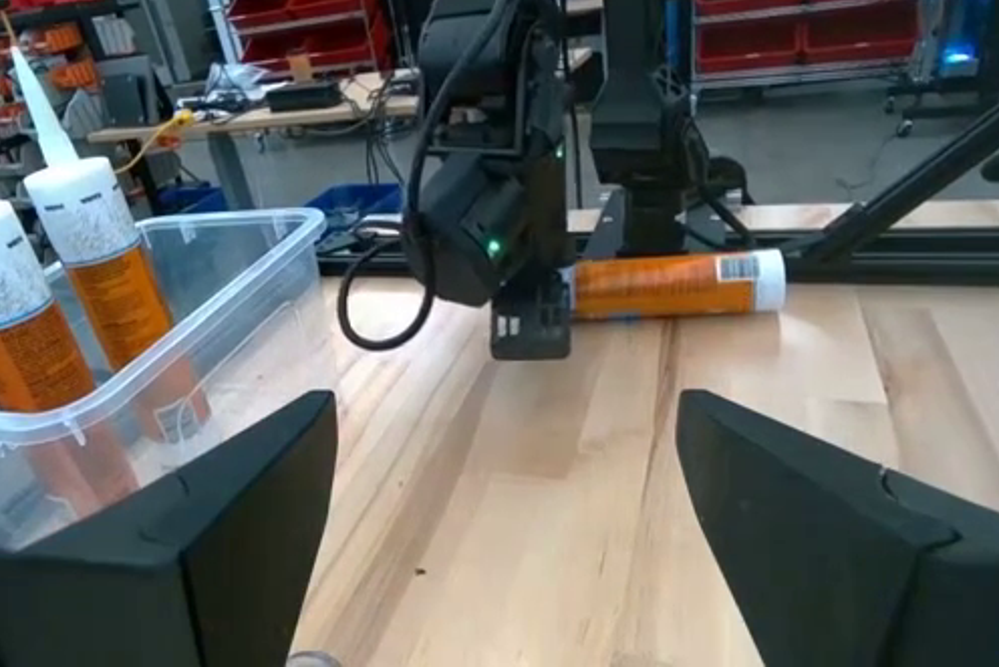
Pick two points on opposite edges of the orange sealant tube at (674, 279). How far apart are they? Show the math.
Real size ≈ 4.7 cm
Endpoints: (673, 256), (677, 314)
Size in the image = √((677 - 673)² + (314 - 256)²) = 58 px
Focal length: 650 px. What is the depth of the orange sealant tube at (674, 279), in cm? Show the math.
Depth = focal length × real size / size in the image = 650 × 4.7 / 58 = 52.7 cm
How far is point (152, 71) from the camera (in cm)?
237.7
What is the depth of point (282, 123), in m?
2.147
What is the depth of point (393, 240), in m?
0.755
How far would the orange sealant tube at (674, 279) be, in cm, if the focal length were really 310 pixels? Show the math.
Depth = focal length × real size / size in the image = 310 × 4.7 / 58 = 25.1 cm
